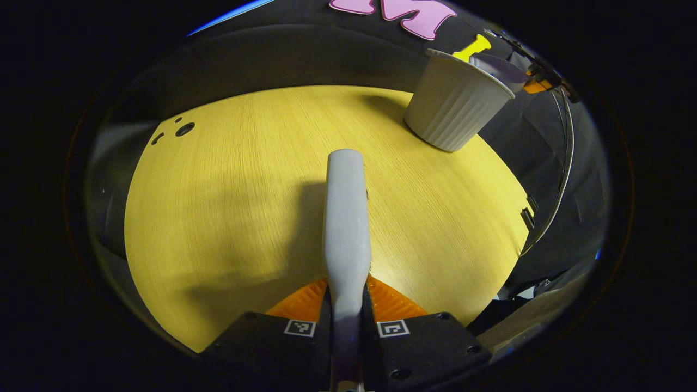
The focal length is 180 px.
> Work out how far the yellow wooden desk at pixel (x=228, y=218) is from the camera's viewpoint. Measure in centimetres. Use a full sentence.
From the look of it, the yellow wooden desk at pixel (x=228, y=218) is 17.8 cm from the camera.
